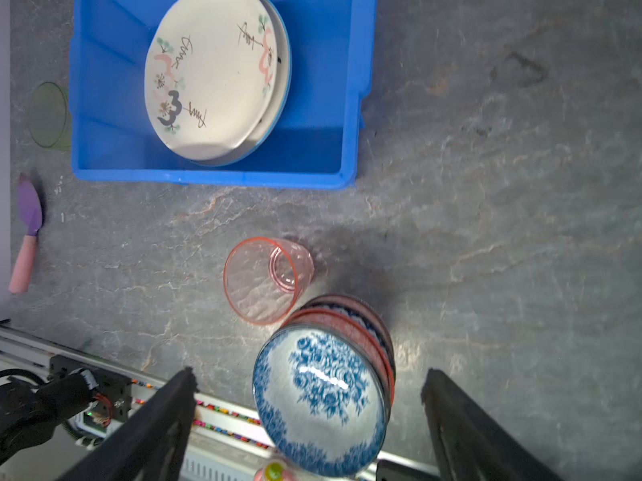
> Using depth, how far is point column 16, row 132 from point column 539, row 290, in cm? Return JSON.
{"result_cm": 90}
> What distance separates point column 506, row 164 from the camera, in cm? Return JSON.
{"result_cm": 29}
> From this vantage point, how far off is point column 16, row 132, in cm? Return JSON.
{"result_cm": 51}
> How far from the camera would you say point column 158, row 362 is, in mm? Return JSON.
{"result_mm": 433}
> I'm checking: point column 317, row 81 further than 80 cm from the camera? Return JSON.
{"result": false}
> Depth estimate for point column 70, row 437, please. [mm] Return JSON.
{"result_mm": 501}
